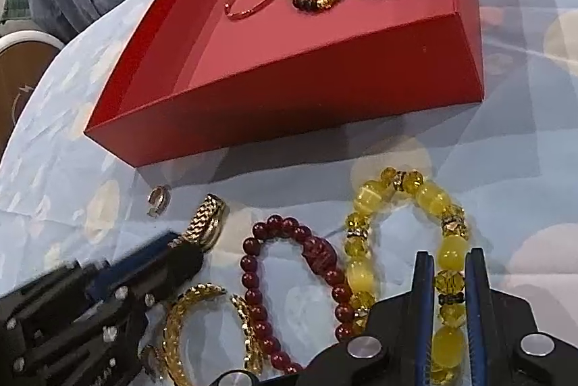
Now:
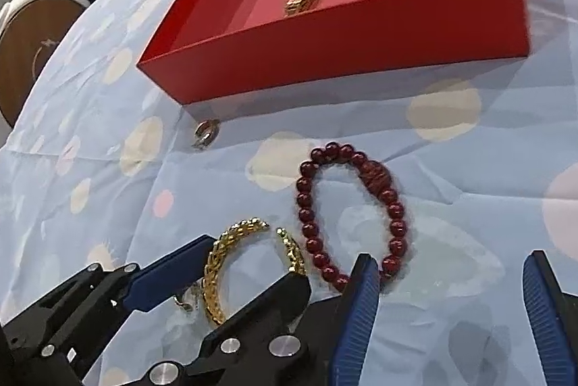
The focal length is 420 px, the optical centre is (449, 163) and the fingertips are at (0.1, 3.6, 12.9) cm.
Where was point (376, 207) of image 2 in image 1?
[322, 287]
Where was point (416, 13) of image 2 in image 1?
[358, 60]
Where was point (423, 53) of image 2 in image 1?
[369, 103]
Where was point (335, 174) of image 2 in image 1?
[279, 250]
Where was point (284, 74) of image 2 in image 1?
[231, 133]
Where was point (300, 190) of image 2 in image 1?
[245, 269]
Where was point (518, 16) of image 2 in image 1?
[467, 56]
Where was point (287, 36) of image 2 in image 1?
[230, 93]
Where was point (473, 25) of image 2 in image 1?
[415, 73]
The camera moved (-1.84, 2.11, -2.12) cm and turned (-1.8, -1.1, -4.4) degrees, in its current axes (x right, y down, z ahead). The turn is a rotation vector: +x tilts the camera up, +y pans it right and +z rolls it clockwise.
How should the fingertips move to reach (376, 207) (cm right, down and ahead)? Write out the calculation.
Match in image 1: (322, 287)
Lens distortion: too large to triangulate
Depth ≈ 17.7 cm
Right of the camera = (x − centre x) × depth ÷ focal length = (376 − 449) × 17.7 ÷ 420 = -3.1 cm
Down from the camera = (y − centre y) × depth ÷ focal length = (207 − 163) × 17.7 ÷ 420 = 1.9 cm
Offset = (right, down, depth) − fingertips = (-3.1, 1.9, 17.7) − (0.1, 3.6, 12.9) = (-3.2, -1.7, 4.8) cm
Would closing now pinch that exact spot? no
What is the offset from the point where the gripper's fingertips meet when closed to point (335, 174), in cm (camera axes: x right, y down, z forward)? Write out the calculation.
Match in image 1: (279, 250)
Lens distortion: too large to triangulate
Depth ≈ 19.0 cm
Right of the camera = (x − centre x) × depth ÷ focal length = (335 − 449) × 19.0 ÷ 420 = -5.2 cm
Down from the camera = (y − centre y) × depth ÷ focal length = (174 − 163) × 19.0 ÷ 420 = 0.5 cm
Offset = (right, down, depth) − fingertips = (-5.2, 0.5, 19.0) − (0.1, 3.6, 12.9) = (-5.3, -3.1, 6.1) cm
Would closing now pinch that exact spot? no
